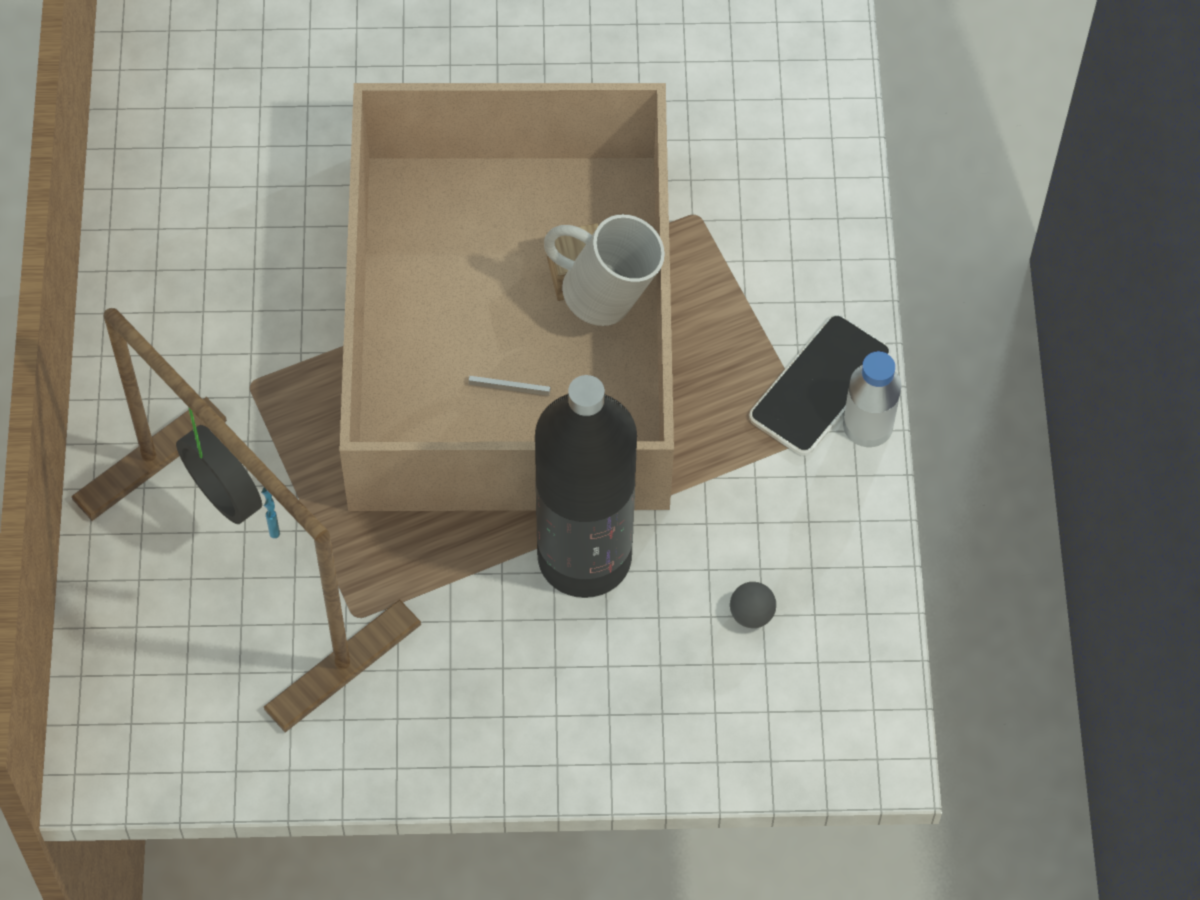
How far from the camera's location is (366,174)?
2892mm

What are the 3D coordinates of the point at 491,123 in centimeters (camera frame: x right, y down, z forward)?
(-10.6, -31.9, 288.5)

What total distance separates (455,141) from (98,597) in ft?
1.897

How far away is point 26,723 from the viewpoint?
2549 mm

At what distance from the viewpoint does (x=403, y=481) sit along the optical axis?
2.704 metres

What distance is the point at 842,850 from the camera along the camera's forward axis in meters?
3.288

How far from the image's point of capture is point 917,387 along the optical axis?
356.8cm

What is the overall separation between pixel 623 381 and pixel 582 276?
12.7 centimetres

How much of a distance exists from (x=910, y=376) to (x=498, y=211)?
83.1 centimetres

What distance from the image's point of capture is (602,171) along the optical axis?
293.3cm

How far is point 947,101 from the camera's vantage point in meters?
3.766

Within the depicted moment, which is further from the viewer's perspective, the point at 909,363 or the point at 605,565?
the point at 909,363

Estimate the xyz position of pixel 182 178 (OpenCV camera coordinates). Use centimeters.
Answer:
(-41.4, -26.9, 292.9)

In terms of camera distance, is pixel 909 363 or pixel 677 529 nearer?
pixel 677 529

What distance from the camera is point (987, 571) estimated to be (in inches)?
135.93

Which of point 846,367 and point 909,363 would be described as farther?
point 909,363

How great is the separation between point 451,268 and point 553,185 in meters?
0.138

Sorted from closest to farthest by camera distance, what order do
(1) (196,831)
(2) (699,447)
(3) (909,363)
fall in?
(1) (196,831), (2) (699,447), (3) (909,363)

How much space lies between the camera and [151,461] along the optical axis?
276.5cm

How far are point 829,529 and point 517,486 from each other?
0.295 m

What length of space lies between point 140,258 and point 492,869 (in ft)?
2.716

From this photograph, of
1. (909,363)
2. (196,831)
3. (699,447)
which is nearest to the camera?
(196,831)

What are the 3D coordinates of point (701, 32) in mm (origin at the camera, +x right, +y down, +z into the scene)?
(104, -427, 3018)
